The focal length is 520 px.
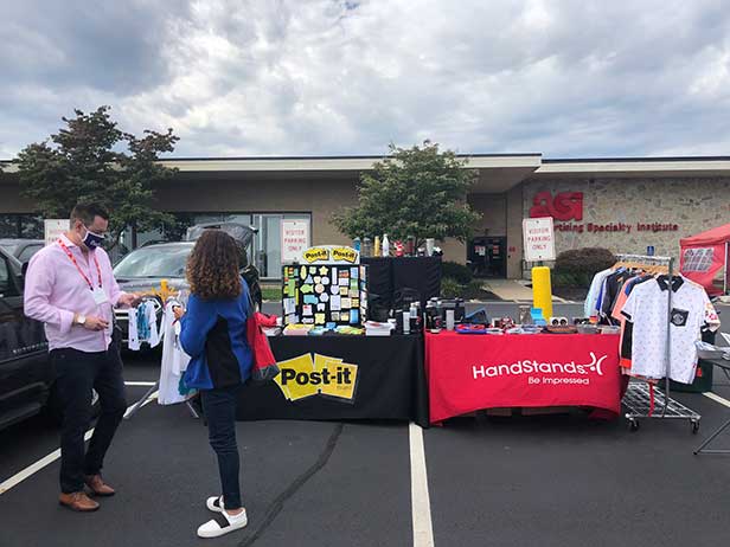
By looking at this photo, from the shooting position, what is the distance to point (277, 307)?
49.8ft

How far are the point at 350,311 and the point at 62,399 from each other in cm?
290

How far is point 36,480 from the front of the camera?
377 centimetres

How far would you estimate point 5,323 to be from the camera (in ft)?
12.6

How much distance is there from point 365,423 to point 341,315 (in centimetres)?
116

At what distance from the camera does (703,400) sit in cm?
588

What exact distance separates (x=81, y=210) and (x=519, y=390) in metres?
3.80

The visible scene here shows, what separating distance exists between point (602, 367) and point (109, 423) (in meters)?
4.09

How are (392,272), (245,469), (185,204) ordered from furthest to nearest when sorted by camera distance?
(185,204), (392,272), (245,469)

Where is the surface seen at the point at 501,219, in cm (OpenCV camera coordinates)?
(649, -255, 2470)

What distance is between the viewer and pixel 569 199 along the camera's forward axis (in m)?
23.8

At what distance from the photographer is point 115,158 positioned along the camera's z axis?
60.5ft

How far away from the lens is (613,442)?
4.52m

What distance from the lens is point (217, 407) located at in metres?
2.94

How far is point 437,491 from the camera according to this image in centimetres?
359

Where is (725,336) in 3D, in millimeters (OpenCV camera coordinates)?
(3552, 624, 5133)

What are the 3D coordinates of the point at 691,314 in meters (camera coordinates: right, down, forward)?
(2.96, 0.37, 4.72)

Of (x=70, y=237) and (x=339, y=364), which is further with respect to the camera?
(x=339, y=364)

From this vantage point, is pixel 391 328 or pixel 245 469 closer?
pixel 245 469

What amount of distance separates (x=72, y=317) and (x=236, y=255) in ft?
3.47

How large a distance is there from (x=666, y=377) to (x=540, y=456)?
1508mm

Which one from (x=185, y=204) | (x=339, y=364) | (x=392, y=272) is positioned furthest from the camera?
(x=185, y=204)
